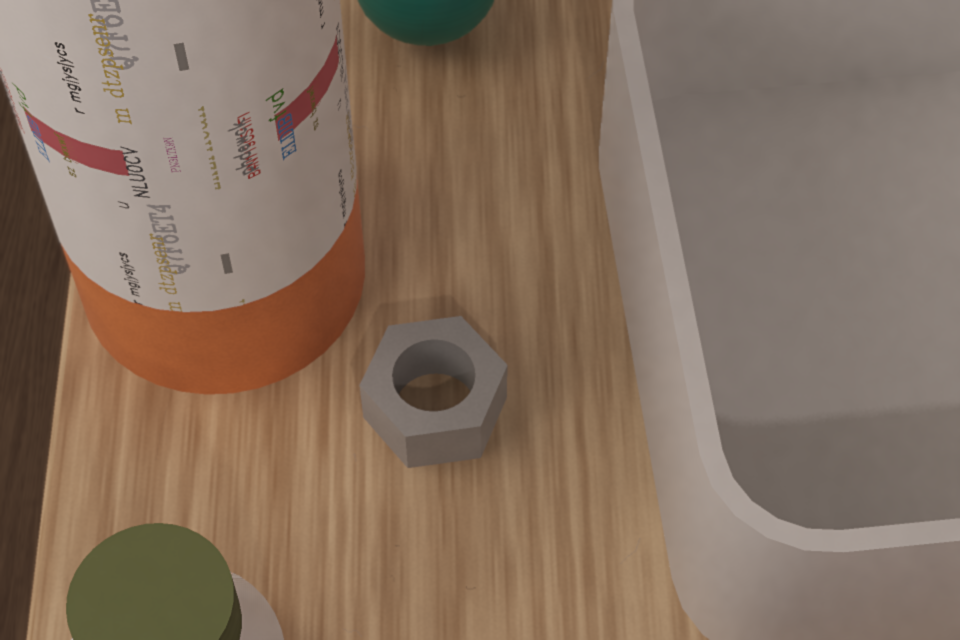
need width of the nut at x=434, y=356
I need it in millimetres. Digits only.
36

